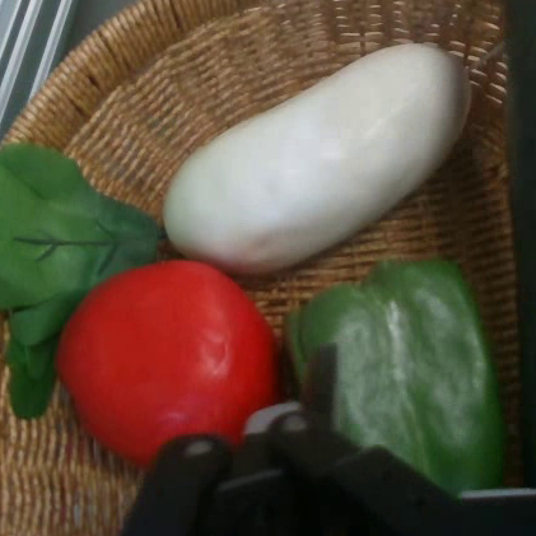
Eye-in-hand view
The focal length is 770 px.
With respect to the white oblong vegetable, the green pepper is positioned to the right in the frame.
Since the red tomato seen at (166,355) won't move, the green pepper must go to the left in the image to meet it.
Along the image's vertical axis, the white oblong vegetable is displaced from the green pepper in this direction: up.
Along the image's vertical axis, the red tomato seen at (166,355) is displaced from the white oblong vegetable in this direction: down.
